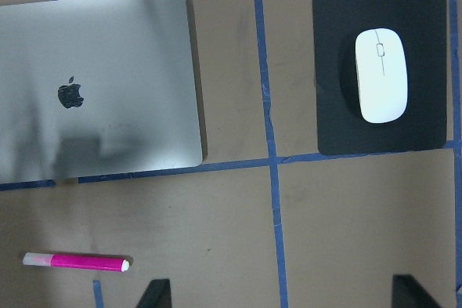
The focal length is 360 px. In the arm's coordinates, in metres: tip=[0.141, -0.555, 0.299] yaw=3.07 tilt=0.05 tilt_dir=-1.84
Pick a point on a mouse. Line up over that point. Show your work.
Mouse: pixel (380, 75)
Going straight down, the gripper lands at: (260, 183)
Error right in the image: about 0.143 m
Error up in the image: about 0.129 m
Image right, in the arm's axes = (cos(yaw), sin(yaw)) = (cos(3.07), sin(3.07)) = (-0.997, 0.072)
Image up, in the arm's axes = (-sin(yaw), cos(yaw)) = (-0.072, -0.997)
Move = error right * image right + error up * image up = 0.143 * (-0.997, 0.072) + 0.129 * (-0.072, -0.997) = (-0.152, -0.118) m
New position = tip + move = (0.141, -0.555) + (-0.152, -0.118) = (-0.011, -0.673) m
Length of the move = sqrt((-0.152)^2 + (-0.118)^2) = 0.192 m
Lined up before the move (within 0.02 m)? 0.192 >= 0.02, so no
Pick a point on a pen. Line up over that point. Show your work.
Pen: pixel (77, 263)
Going straight down, the gripper lands at: (260, 183)
Error right in the image: about -0.238 m
Error up in the image: about -0.099 m
Image right, in the arm's axes = (cos(yaw), sin(yaw)) = (cos(3.07), sin(3.07)) = (-0.997, 0.072)
Image up, in the arm's axes = (-sin(yaw), cos(yaw)) = (-0.072, -0.997)
Move = error right * image right + error up * image up = -0.238 * (-0.997, 0.072) + (-0.099) * (-0.072, -0.997) = (0.244, 0.082) m
New position = tip + move = (0.141, -0.555) + (0.244, 0.082) = (0.385, -0.473) m
Length of the move = sqrt(0.244^2 + 0.082^2) = 0.257 m
Lined up before the move (within 0.02 m)? 0.257 >= 0.02, so no
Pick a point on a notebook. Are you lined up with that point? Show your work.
Notebook: pixel (101, 83)
Going straight down, the gripper lands at: (260, 183)
Error right in the image: about -0.192 m
Error up in the image: about 0.129 m
Image right, in the arm's axes = (cos(yaw), sin(yaw)) = (cos(3.07), sin(3.07)) = (-0.997, 0.072)
Image up, in the arm's axes = (-sin(yaw), cos(yaw)) = (-0.072, -0.997)
Move = error right * image right + error up * image up = -0.192 * (-0.997, 0.072) + 0.129 * (-0.072, -0.997) = (0.182, -0.142) m
New position = tip + move = (0.141, -0.555) + (0.182, -0.142) = (0.323, -0.697) m
Length of the move = sqrt(0.182^2 + (-0.142)^2) = 0.231 m
Lined up (within 0.02 m)? 0.231 >= 0.02, so no
